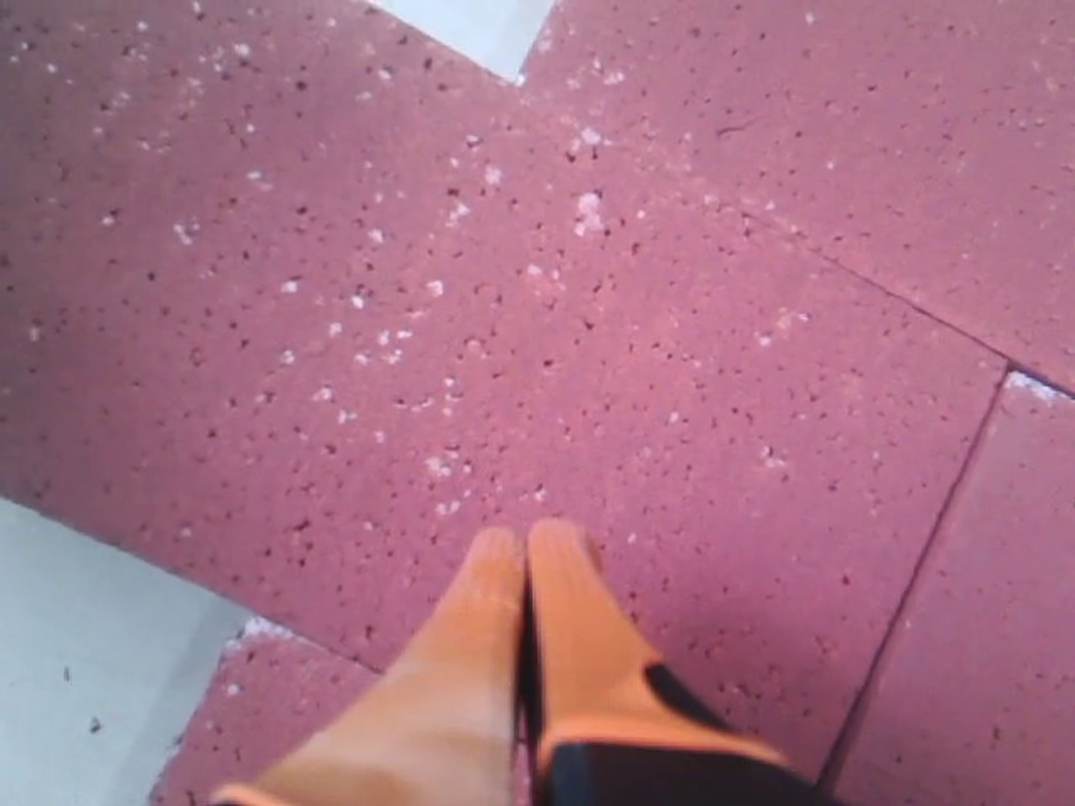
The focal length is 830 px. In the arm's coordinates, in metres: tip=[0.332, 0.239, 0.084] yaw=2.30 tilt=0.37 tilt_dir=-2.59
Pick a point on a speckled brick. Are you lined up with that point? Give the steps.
Speckled brick: at (968, 722)
Where the gripper would land: (511, 527)
Offset right in the picture: about 0.099 m
Offset up in the picture: about -0.041 m
Picture right, in the arm's axes = (cos(yaw), sin(yaw)) = (cos(2.30), sin(2.30)) = (-0.666, 0.746)
Picture up, in the arm's axes = (-sin(yaw), cos(yaw)) = (-0.746, -0.666)
Move = offset right * picture right + offset up * picture up = 0.099 * (-0.666, 0.746) + (-0.041) * (-0.746, -0.666) = (-0.035, 0.101) m
New position = tip + move = (0.332, 0.239) + (-0.035, 0.101) = (0.297, 0.340) m
Length of the move = sqrt((-0.035)^2 + 0.101^2) = 0.107 m
Lined up (within 0.02 m)? 0.107 >= 0.02, so no
